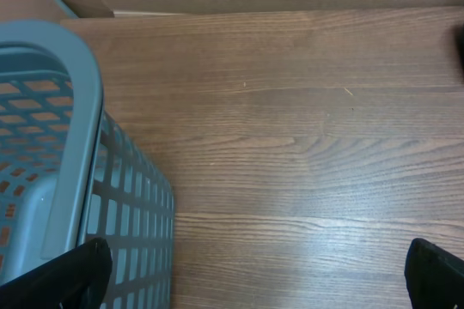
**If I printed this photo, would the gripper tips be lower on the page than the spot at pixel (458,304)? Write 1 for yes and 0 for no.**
0

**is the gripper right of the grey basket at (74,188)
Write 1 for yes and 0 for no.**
1

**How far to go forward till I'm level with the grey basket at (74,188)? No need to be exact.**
2 inches

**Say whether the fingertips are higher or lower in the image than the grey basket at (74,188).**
lower

